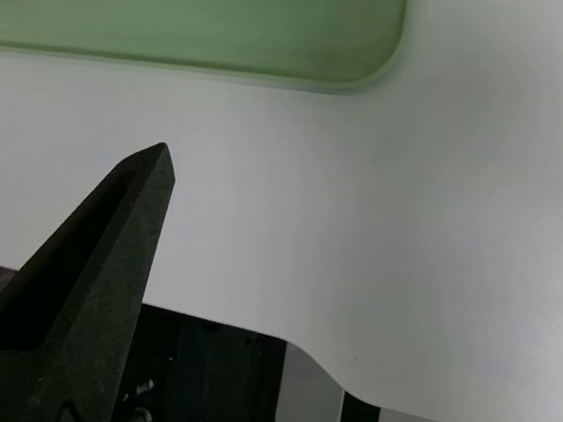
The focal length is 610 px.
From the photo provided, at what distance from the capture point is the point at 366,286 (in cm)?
33.4

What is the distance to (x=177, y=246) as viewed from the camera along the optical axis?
38.0 centimetres

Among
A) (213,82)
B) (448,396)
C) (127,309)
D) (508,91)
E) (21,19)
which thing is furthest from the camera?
(21,19)

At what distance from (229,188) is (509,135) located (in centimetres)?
16.1

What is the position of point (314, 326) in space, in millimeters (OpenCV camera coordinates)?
(20, 66, 348)

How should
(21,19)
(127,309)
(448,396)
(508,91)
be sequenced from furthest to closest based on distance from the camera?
1. (21,19)
2. (448,396)
3. (508,91)
4. (127,309)

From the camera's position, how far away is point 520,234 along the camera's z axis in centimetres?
30.1

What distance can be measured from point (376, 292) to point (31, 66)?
269mm

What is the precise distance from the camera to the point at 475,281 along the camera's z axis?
0.311m

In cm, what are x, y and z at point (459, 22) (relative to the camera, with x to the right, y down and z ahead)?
(9.3, -9.8, 30.6)

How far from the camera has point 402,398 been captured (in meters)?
0.331

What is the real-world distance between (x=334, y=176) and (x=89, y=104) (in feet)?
0.554

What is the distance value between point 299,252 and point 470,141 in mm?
114

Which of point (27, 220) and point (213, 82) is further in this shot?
point (27, 220)

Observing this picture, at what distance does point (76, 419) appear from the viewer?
8.4cm

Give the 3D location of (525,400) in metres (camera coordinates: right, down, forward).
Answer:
(0.127, 0.098, 0.304)

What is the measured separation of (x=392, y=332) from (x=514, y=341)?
6.5cm

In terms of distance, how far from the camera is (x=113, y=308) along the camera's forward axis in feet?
0.316

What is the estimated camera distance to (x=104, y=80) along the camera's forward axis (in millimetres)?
393

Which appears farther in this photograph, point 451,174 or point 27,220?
point 27,220

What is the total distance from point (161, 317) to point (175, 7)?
0.252 metres

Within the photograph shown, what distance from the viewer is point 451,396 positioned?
0.319m

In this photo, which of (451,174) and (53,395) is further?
(451,174)
